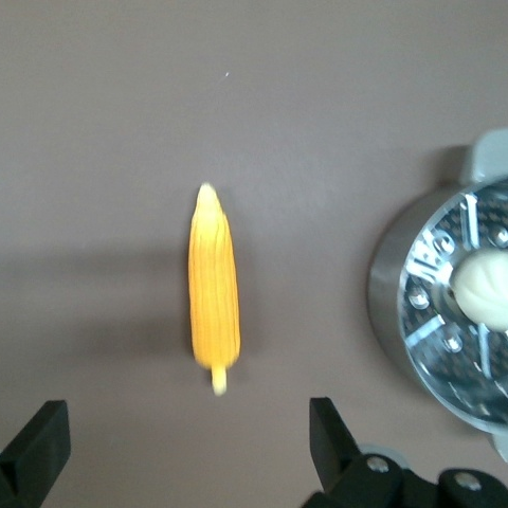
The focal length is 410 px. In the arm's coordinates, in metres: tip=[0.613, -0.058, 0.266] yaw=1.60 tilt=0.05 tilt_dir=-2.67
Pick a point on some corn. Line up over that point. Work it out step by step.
Corn: at (213, 290)
Where the gripper would land: (208, 300)
Error right in the image ≈ 0.004 m
Error up in the image ≈ 0.010 m
Image right, in the arm's axes = (cos(yaw), sin(yaw)) = (cos(1.60), sin(1.60)) = (-0.029, 1.000)
Image up, in the arm's axes = (-sin(yaw), cos(yaw)) = (-1.000, -0.029)
Move = error right · image right + error up · image up = 0.004 · (-0.029, 1.000) + 0.010 · (-1.000, -0.029) = (-0.010, 0.004) m
Goal = tip + move = (0.613, -0.058) + (-0.010, 0.004) = (0.603, -0.054) m
Distance to move = √((-0.010)² + 0.004²) = 0.011 m
Lined up before moving (within 0.02 m)? 0.011 < 0.02, so yes
